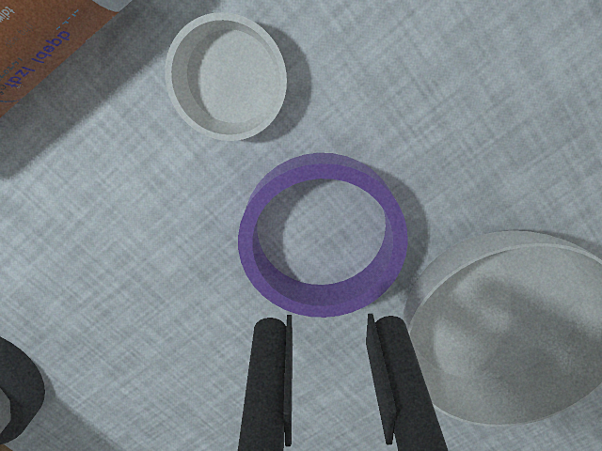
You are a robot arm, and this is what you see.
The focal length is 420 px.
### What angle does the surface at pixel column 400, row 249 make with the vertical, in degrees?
90

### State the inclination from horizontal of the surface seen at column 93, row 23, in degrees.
83

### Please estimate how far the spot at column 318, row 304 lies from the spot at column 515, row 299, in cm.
12.5

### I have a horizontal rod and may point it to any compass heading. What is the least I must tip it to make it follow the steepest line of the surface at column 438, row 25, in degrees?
0

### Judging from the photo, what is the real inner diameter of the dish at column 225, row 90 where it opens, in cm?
5.2

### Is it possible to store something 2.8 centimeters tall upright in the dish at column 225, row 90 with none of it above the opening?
no

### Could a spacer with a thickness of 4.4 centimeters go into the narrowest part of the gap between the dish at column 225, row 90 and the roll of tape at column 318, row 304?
no

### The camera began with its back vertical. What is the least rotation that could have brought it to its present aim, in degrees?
67

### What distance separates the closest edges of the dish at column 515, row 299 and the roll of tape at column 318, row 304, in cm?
1.5

